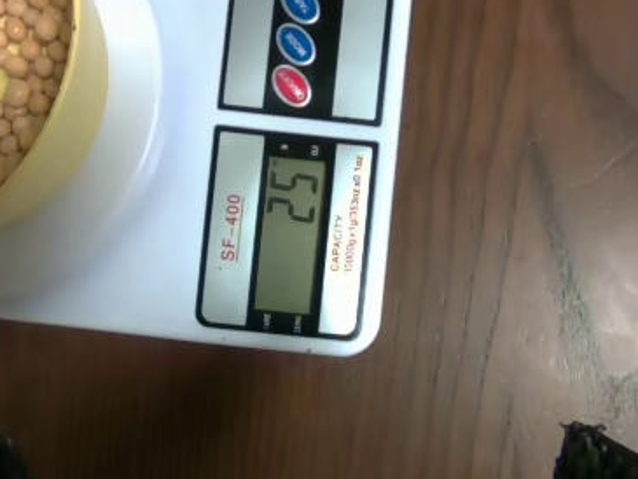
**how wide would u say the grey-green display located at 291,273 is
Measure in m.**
0.020 metres

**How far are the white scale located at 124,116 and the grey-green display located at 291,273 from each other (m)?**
0.075 metres

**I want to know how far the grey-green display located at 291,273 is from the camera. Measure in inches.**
7.6 inches

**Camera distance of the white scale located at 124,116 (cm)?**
18.5 centimetres

